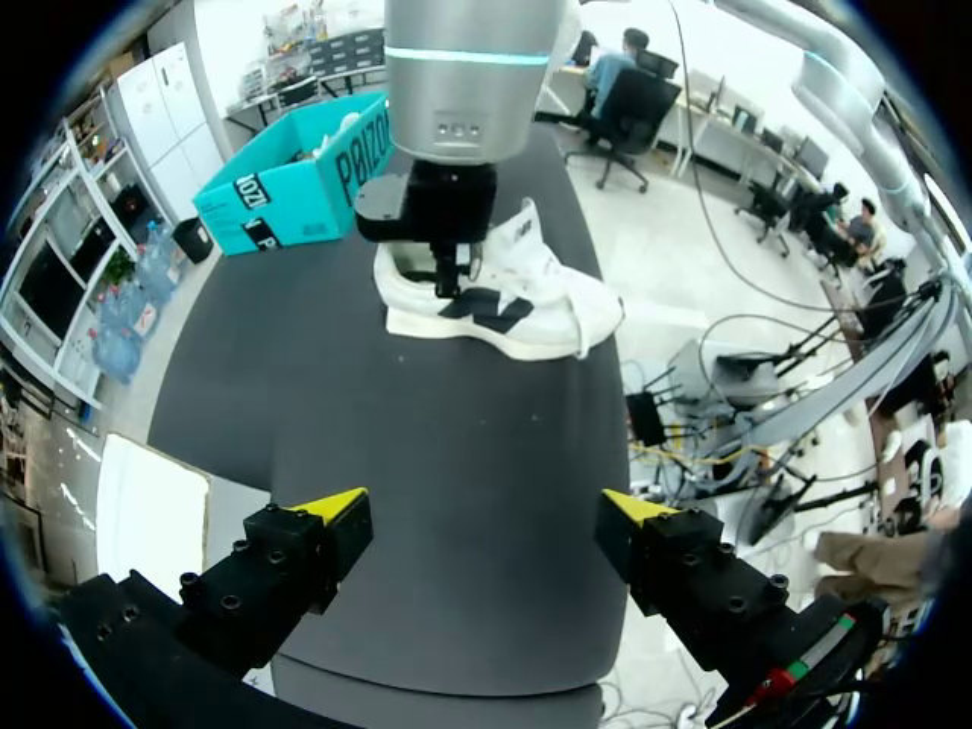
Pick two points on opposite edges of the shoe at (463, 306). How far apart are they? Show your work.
Real span ≈ 23.7 cm
Edge pixels: (387, 330), (577, 272)
Span in the image = √((577 − 387)² + (330 − 272)²) = 199 px
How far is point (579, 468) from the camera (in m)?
0.318
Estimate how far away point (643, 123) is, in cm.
139.1
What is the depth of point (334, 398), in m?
0.338
